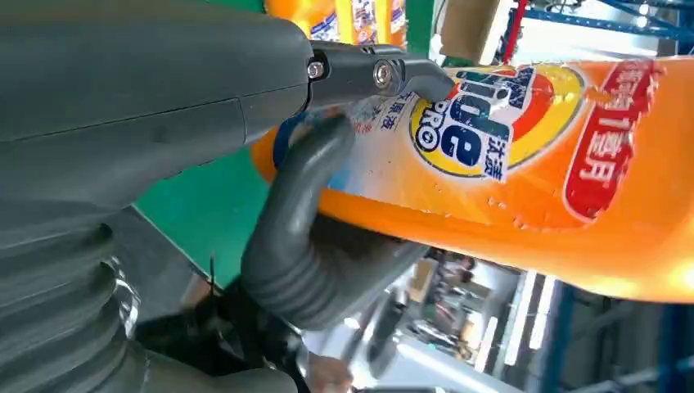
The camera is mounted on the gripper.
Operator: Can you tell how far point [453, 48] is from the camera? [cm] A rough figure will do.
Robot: 99 centimetres.
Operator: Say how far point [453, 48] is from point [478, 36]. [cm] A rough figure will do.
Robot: 7 centimetres.
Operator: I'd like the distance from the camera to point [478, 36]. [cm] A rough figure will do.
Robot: 93 centimetres.
